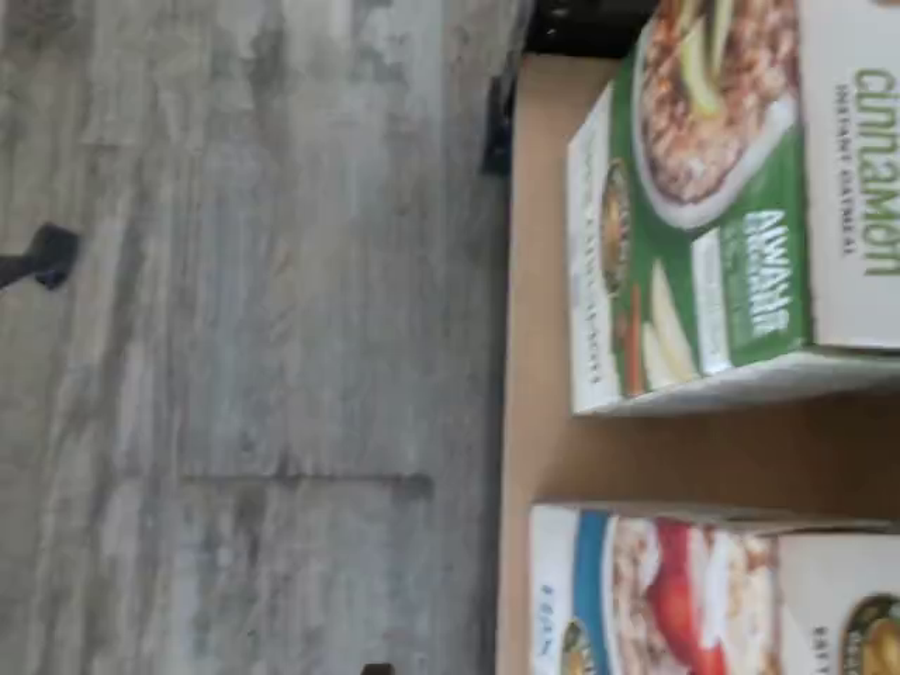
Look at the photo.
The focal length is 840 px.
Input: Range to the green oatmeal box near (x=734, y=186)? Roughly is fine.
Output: From where the picture was taken, the green oatmeal box near (x=734, y=186) is about 21 centimeters away.
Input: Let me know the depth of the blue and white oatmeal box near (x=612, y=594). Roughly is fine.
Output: Looking through the camera, the blue and white oatmeal box near (x=612, y=594) is about 26 centimeters away.
